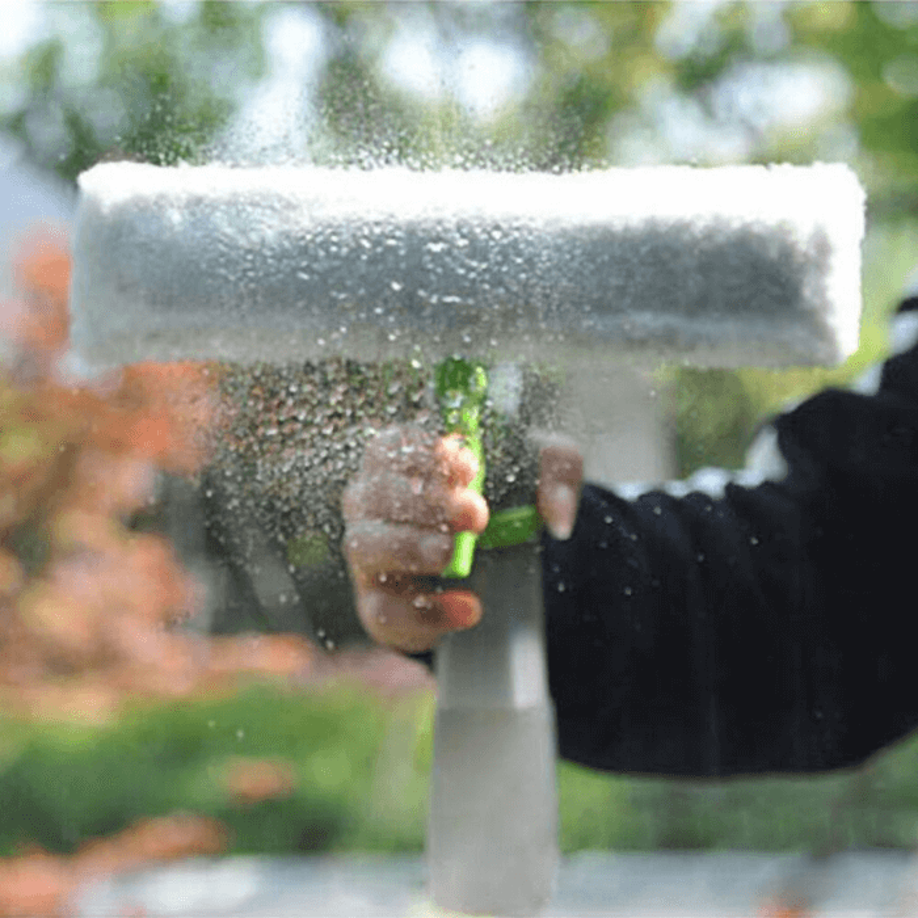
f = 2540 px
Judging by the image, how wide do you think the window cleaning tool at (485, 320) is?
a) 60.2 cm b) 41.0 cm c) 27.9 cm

c

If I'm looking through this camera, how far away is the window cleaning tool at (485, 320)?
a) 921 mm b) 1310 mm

a

